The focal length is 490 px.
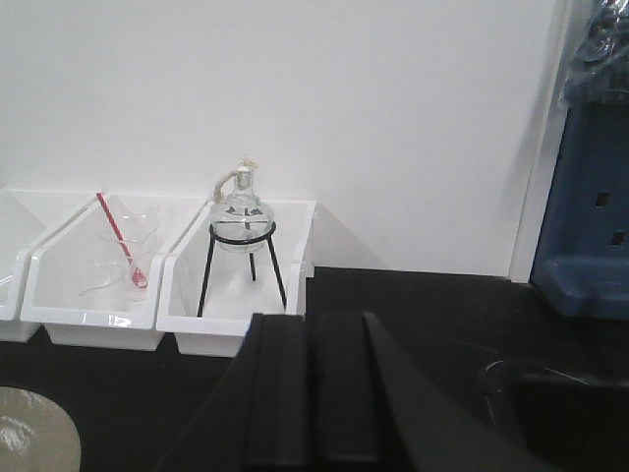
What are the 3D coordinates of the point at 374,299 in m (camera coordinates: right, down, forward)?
(0.086, 0.110, 0.683)

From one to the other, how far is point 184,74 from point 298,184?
0.701 ft

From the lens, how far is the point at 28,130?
2.320 ft

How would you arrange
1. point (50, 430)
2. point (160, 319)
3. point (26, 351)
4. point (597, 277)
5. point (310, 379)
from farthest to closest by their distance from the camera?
1. point (597, 277)
2. point (26, 351)
3. point (160, 319)
4. point (50, 430)
5. point (310, 379)

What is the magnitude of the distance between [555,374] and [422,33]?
431mm

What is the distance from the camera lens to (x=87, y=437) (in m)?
0.48

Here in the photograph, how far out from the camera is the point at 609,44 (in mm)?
515

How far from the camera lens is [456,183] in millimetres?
682

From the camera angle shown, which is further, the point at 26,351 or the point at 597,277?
the point at 597,277

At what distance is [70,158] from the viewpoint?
2.367 feet

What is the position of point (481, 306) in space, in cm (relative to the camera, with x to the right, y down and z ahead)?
(22.8, 11.6, 66.6)

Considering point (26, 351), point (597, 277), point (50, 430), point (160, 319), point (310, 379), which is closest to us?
point (310, 379)

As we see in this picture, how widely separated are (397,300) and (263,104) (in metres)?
0.33

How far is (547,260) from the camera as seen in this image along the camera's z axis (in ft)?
2.22

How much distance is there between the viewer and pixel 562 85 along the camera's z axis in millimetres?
606

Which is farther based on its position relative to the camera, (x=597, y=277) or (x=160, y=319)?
(x=597, y=277)

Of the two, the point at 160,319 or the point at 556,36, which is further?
the point at 556,36

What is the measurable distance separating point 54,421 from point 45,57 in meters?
0.48

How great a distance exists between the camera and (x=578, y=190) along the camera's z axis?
2.092ft

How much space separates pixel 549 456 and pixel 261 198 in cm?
47.3

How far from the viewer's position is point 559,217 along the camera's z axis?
65.7 centimetres

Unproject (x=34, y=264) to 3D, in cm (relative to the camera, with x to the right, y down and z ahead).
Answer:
(-32.3, 5.0, 56.9)

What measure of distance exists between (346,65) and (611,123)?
0.33 m
